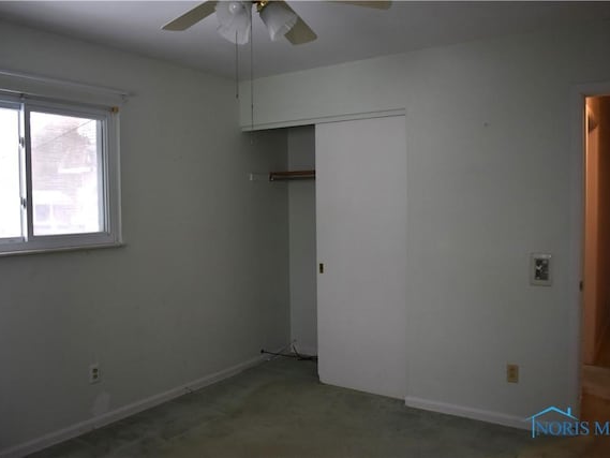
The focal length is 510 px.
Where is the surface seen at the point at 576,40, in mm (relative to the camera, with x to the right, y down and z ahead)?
(1559, -1085, 2965)

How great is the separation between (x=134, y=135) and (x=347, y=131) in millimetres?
1521

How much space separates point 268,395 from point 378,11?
8.77 ft

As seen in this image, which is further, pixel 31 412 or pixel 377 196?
pixel 377 196

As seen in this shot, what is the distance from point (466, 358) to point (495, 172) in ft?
3.99

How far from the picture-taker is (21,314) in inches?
113

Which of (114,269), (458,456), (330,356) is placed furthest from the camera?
(330,356)

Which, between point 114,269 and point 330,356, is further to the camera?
point 330,356

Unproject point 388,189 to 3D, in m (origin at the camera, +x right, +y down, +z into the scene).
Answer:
(0.60, -0.28, 3.69)

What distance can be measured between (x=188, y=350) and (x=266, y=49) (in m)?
2.24

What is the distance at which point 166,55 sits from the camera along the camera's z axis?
11.5ft

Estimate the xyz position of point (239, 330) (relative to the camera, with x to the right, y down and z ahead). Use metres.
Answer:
(-0.55, 0.86, 4.35)

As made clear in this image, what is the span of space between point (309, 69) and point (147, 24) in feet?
4.58

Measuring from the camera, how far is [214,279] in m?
4.10

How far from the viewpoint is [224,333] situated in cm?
420

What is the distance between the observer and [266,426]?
3.24 metres

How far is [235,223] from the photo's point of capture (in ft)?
14.1

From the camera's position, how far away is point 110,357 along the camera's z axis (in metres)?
3.34

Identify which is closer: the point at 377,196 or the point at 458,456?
the point at 458,456

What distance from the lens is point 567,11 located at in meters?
2.74

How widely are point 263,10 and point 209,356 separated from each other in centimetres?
278

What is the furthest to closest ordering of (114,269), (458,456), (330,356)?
(330,356) → (114,269) → (458,456)

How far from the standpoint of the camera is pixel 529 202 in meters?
3.13
